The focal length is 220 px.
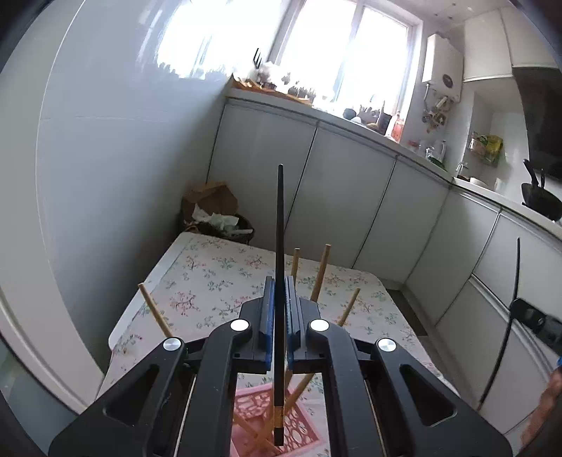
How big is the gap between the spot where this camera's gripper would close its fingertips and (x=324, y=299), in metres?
0.361

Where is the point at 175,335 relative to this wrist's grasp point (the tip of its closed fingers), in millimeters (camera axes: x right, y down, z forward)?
(-156, 120, 133)

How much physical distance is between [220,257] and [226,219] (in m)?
0.198

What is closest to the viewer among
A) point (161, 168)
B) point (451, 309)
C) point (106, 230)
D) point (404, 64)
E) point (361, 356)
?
point (361, 356)

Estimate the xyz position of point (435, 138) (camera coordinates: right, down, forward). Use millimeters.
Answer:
(1196, -713, 1255)

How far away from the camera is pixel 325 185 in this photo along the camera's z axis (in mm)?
911

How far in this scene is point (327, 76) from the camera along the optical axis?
1.278 metres

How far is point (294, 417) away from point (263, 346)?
0.465 ft

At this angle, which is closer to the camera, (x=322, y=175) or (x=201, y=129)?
(x=201, y=129)

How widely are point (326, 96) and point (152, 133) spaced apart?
1305 mm

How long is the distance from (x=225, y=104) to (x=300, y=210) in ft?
1.878

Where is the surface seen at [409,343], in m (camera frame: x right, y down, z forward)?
(0.285, 0.252, 0.372)

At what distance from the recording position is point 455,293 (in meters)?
0.734

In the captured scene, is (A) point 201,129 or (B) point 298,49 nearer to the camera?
(A) point 201,129

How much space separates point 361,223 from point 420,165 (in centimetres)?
42.7

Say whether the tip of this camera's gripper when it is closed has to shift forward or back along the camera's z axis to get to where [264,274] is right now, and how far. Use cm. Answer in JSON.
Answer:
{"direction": "forward", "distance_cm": 34.9}

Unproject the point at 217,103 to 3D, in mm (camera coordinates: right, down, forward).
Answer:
(-245, -483, 695)

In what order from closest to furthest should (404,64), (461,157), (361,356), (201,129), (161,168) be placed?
(361,356)
(161,168)
(201,129)
(461,157)
(404,64)

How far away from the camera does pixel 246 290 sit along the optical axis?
16.41 inches

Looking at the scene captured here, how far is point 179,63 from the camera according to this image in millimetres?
345

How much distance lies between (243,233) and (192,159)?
31.3 cm

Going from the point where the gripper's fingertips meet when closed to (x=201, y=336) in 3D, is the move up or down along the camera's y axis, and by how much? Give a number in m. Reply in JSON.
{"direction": "down", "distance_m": 0.125}

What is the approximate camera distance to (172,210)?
627 mm

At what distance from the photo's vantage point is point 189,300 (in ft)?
1.106

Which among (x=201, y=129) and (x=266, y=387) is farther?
(x=201, y=129)

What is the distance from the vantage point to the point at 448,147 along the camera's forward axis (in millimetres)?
1172

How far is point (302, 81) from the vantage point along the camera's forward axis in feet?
4.050
